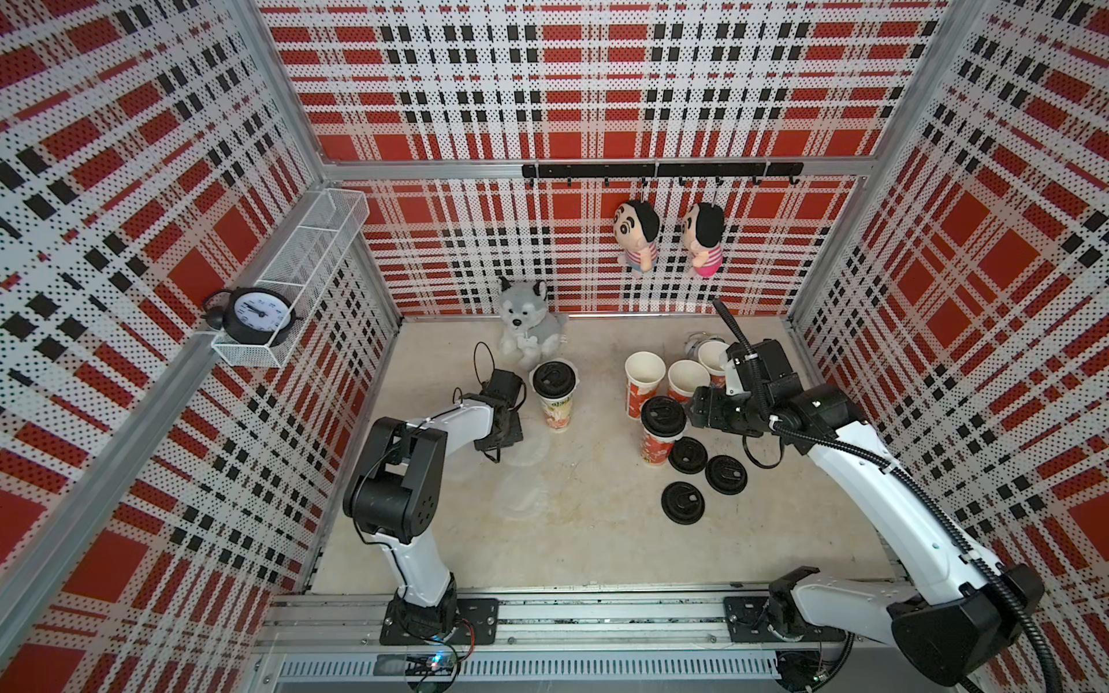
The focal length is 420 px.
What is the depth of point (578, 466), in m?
0.940
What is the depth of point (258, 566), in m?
0.740
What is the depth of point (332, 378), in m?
0.979
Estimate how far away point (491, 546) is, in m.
0.831
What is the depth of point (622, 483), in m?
0.915
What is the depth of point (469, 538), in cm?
85.0
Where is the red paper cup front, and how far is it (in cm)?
(655, 449), 86.8 cm
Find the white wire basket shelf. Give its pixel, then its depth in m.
(267, 325), 0.654 m
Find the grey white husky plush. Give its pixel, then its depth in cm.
(531, 330), 104.4 cm
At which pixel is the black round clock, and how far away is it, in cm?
(255, 316), 65.3 cm
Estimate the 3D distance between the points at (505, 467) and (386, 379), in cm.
41.5
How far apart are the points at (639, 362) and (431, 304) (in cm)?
68.4
